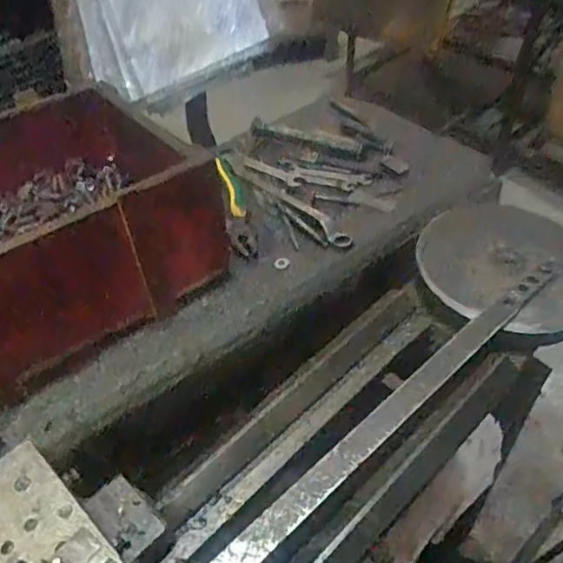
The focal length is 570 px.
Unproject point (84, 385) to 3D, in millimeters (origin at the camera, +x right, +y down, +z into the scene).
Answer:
(-196, 103, 569)

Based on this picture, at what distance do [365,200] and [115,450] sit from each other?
0.437 meters

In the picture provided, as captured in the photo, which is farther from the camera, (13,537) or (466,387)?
(466,387)

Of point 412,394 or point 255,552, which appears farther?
point 412,394

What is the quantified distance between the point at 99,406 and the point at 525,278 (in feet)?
1.479

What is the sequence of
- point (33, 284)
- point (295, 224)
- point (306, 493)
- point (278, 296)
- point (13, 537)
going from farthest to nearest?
1. point (295, 224)
2. point (278, 296)
3. point (33, 284)
4. point (306, 493)
5. point (13, 537)

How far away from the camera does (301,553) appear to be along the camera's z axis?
1.484 ft

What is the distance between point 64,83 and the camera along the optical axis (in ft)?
2.403

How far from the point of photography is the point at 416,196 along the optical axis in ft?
2.553

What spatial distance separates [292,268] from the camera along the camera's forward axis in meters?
0.690

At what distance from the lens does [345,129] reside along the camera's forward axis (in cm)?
86.2

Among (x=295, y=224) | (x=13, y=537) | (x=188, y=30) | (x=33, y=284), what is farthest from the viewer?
(x=188, y=30)

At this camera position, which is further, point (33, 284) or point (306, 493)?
point (33, 284)

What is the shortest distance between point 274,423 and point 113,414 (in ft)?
0.556

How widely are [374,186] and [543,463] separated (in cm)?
98.7

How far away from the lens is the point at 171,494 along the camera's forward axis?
475 millimetres

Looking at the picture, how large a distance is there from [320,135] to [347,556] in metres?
0.592

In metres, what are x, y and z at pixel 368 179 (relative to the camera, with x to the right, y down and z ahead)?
(0.121, -0.141, 0.792)

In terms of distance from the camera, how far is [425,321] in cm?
59.4

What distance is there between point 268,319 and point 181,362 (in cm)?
10.6

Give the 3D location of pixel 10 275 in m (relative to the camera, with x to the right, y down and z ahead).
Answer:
(-0.260, -0.005, 0.551)

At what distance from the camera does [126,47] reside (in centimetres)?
84.7

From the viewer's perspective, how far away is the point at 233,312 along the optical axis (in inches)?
25.00
